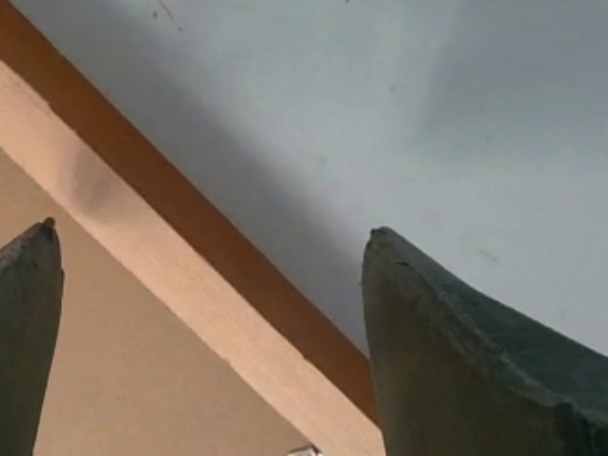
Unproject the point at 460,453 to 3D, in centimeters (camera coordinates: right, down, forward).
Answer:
(1.7, 2.5, 9.4)

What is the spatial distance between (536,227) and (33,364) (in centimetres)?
10.8

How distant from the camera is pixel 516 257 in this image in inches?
7.00

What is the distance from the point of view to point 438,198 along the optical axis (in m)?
0.17

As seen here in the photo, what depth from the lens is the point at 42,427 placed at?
20.7 centimetres

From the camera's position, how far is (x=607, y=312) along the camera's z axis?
18.3 centimetres

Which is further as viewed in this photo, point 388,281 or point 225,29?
point 225,29

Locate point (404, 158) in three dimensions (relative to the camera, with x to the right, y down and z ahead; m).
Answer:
(0.021, -0.015, 0.168)

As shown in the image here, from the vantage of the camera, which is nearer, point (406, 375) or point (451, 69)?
point (406, 375)

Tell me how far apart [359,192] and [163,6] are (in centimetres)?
5.8

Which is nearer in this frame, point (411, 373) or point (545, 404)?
point (545, 404)

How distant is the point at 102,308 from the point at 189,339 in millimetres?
22

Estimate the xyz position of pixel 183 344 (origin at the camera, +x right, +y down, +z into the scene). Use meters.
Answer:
(-0.029, 0.028, 0.191)

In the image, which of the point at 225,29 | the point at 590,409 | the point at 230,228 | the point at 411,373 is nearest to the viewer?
the point at 590,409

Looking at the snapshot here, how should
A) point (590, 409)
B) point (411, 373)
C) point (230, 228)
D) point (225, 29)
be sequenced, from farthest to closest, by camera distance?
1. point (230, 228)
2. point (225, 29)
3. point (411, 373)
4. point (590, 409)

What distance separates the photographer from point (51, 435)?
0.681 ft

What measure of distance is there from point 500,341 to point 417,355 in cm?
2.0

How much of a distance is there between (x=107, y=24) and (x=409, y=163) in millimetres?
70

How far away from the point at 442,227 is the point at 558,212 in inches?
0.94

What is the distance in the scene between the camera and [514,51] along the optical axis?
0.15m

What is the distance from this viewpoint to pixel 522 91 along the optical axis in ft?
0.52

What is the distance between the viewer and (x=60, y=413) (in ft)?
0.67

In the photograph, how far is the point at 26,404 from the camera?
0.12 m
